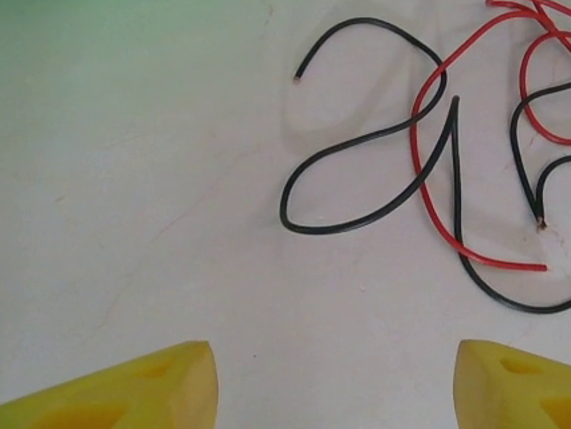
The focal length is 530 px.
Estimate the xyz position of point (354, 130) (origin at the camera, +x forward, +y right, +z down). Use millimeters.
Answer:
(256, 34, -41)

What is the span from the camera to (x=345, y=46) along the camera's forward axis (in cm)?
27.4

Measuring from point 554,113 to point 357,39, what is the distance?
0.374 feet

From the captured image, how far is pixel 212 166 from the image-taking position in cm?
24.3

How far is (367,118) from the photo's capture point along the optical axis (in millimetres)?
259

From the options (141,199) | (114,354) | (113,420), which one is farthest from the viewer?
(141,199)

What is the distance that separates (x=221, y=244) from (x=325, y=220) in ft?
0.153

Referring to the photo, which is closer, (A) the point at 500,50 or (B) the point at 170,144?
(B) the point at 170,144

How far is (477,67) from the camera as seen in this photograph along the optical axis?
0.277 meters

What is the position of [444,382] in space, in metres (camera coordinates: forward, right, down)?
(0.217, 0.065, 0.069)

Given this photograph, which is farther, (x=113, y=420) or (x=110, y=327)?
(x=110, y=327)

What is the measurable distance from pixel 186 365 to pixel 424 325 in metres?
0.161

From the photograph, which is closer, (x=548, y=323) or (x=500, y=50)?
(x=548, y=323)

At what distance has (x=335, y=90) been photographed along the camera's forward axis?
0.865 ft

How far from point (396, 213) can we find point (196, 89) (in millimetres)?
113

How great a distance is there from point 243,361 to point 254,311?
0.065 ft

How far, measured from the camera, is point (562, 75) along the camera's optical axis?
0.920 feet

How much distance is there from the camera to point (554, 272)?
238 mm

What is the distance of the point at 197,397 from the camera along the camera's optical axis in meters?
0.087

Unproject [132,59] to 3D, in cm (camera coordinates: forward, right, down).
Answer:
(26.0, -7.5, -7.6)

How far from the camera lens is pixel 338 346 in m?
0.219

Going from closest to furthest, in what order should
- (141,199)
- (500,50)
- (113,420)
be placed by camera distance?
1. (113,420)
2. (141,199)
3. (500,50)

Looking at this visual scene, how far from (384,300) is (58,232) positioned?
13.9 cm
